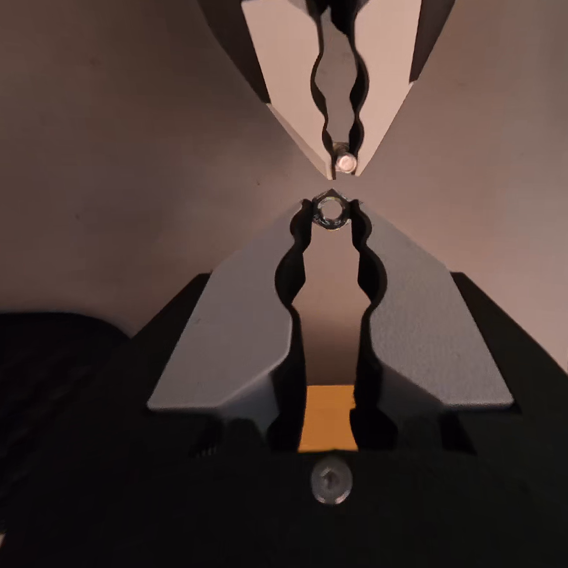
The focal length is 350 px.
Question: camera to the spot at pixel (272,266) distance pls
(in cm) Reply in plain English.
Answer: The camera is separated from the spot at pixel (272,266) by 9.9cm.

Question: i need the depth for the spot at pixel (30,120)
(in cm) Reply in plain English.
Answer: Seen from the camera, the spot at pixel (30,120) lies at a depth of 22.9cm.

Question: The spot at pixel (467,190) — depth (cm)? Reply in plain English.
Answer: The depth at the spot at pixel (467,190) is 26.9cm.

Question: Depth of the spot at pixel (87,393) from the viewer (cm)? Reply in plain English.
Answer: Looking through the camera, the spot at pixel (87,393) is about 7.6cm away.

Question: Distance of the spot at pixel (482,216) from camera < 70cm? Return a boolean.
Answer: true

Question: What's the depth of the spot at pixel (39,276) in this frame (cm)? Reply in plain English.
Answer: The estimated depth of the spot at pixel (39,276) from the camera is 24.7cm.

